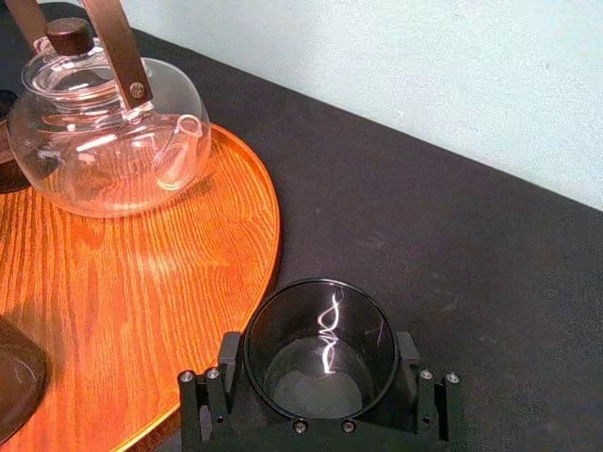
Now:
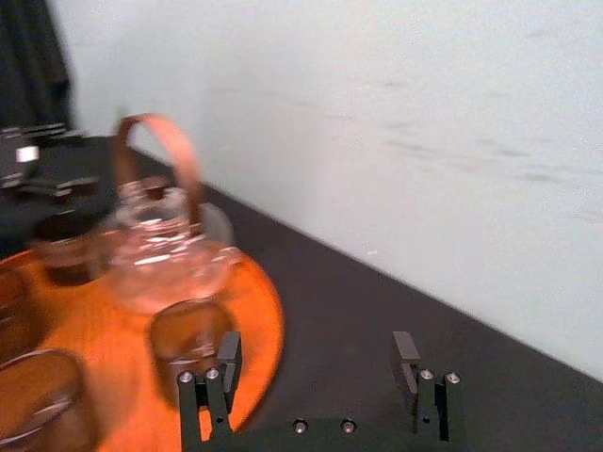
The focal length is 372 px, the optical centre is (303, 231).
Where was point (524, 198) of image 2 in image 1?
out of view
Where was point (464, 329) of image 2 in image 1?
[529, 207]
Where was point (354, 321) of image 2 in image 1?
[380, 207]
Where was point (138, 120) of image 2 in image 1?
out of view
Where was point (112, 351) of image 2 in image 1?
[65, 269]
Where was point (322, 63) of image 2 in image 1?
out of view
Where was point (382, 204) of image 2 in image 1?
[415, 38]
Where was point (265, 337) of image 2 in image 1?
[261, 236]
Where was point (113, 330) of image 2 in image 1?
[66, 242]
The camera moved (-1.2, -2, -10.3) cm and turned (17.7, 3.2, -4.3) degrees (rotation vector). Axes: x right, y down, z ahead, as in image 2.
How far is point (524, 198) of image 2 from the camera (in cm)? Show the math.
In image 1: out of view, so can't triangulate
Depth by eye: about 33.4 cm
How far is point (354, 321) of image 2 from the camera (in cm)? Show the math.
In image 1: (380, 207)
Lens distortion: small
Corrected for the turn = (380, 207) rotated by (-17.7, -3.2, 4.3) degrees = (358, 329)
Shift in y = 329 - 321 = 8 px, too small to triangulate
Depth by eye: about 38.9 cm
